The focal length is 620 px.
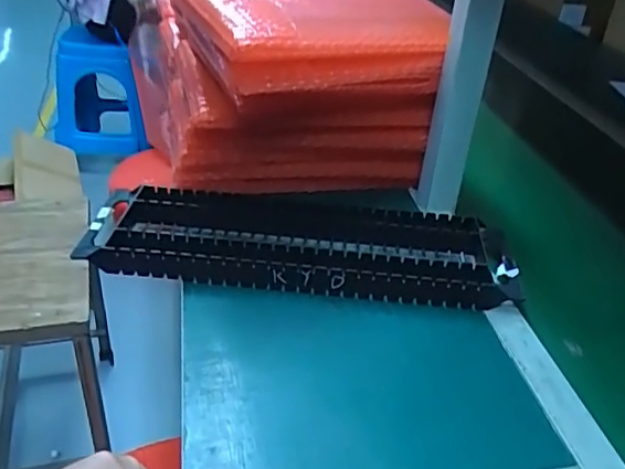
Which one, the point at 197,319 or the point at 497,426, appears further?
the point at 197,319

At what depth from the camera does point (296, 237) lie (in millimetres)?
706

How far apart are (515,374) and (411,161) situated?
34.5 centimetres

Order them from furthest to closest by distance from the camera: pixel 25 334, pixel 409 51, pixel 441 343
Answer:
1. pixel 25 334
2. pixel 409 51
3. pixel 441 343

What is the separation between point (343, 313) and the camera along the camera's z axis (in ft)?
2.030

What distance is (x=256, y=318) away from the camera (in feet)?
1.988

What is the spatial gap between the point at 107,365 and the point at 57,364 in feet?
0.394

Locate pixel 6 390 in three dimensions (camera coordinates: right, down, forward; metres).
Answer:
(-0.729, 0.371, 1.499)

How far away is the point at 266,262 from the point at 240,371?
0.136m

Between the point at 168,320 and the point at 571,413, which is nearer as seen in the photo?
the point at 571,413

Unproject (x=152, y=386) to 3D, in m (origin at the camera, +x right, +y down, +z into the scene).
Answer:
(-0.400, 0.383, 1.566)

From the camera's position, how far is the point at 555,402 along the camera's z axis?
54.0cm

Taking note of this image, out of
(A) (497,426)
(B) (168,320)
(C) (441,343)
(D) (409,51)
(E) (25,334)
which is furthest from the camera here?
(B) (168,320)

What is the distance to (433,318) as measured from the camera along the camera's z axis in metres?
0.629

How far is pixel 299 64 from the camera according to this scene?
65.5 cm

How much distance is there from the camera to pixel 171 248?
63.4cm

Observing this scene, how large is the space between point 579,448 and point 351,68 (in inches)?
17.42

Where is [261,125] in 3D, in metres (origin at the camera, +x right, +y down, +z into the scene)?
(-0.057, -0.121, 0.699)

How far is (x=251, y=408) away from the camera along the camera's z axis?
1.665 feet

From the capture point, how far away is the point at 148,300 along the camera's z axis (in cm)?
144.0

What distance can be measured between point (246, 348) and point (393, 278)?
0.165 m

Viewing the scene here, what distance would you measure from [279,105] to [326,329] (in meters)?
0.246

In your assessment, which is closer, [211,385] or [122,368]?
[211,385]
